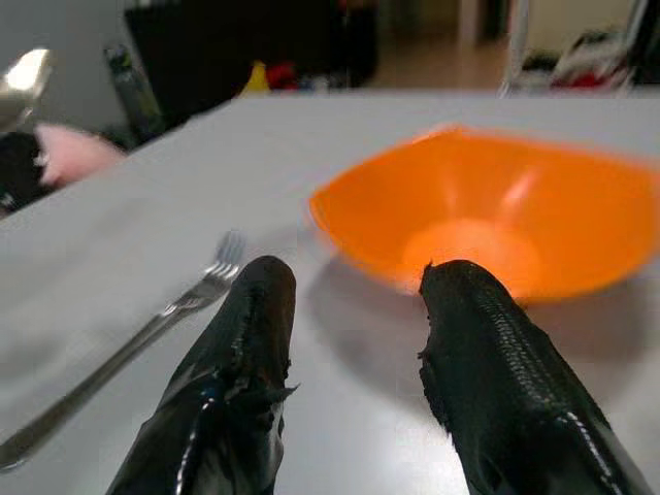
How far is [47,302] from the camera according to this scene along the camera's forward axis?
0.320 m

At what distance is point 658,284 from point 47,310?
0.410m

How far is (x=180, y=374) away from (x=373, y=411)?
16.1 cm

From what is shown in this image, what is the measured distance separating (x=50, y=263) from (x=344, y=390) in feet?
0.986

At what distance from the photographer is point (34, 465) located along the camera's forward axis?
20.8 cm

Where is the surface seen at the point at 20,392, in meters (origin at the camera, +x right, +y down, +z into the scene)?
(-0.185, 0.088, 0.249)

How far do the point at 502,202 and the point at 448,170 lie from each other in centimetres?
4.7

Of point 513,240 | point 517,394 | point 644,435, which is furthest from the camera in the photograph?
point 513,240

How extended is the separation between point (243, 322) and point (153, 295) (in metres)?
0.264

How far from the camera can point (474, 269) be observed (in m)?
0.088

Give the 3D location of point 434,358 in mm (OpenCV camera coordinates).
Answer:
(21, 23, 84)

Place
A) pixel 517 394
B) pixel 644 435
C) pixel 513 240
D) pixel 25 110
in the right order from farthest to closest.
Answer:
1. pixel 513 240
2. pixel 25 110
3. pixel 644 435
4. pixel 517 394

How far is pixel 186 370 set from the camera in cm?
6.5

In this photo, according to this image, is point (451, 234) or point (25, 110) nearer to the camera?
point (25, 110)

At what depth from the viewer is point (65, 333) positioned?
28.7 cm

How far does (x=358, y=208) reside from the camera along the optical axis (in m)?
0.286

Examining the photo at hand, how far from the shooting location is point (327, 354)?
0.788ft

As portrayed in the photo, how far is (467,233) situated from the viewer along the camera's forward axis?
0.301 meters

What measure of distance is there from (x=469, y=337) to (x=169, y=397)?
1.95 inches

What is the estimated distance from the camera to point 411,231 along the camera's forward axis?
0.304 metres

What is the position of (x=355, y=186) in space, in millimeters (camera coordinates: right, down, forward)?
(18, -41, 292)

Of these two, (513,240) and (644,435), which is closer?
(644,435)

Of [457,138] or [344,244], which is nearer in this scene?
[344,244]
